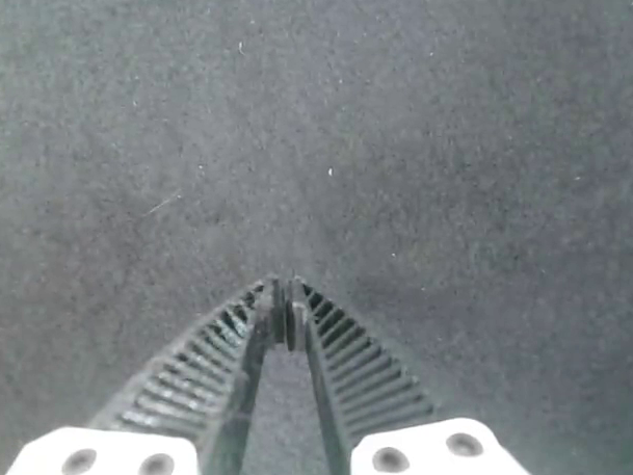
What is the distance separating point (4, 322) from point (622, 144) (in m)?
0.20

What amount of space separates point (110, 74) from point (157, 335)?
8.3 cm

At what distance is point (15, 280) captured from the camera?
0.16m

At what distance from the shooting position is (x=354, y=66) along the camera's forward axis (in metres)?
0.14

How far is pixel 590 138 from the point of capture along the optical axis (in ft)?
0.43

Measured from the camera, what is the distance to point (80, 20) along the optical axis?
0.15 meters

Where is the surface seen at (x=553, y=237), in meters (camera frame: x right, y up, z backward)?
(0.066, 0.000, -0.133)

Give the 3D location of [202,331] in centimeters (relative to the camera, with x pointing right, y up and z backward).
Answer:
(-2.5, -2.0, -10.2)

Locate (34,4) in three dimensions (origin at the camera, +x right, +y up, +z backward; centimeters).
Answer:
(-9.1, 7.5, -15.1)

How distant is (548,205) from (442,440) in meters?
0.08

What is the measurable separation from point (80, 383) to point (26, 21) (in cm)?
11.9

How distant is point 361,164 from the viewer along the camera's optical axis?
137mm

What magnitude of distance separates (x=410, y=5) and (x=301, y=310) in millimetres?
90

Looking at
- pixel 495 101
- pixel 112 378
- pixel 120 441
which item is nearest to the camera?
pixel 120 441

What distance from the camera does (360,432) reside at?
0.08 metres

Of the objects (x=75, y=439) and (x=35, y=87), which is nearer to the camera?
(x=75, y=439)

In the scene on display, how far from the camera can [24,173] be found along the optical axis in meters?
0.15

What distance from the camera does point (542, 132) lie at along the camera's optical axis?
132 mm

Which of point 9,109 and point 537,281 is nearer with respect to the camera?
point 537,281

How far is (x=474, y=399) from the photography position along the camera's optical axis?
136 millimetres

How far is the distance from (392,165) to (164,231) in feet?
0.24

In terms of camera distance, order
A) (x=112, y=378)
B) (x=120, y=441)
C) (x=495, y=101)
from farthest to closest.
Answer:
(x=112, y=378) → (x=495, y=101) → (x=120, y=441)

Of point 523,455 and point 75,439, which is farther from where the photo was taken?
point 523,455
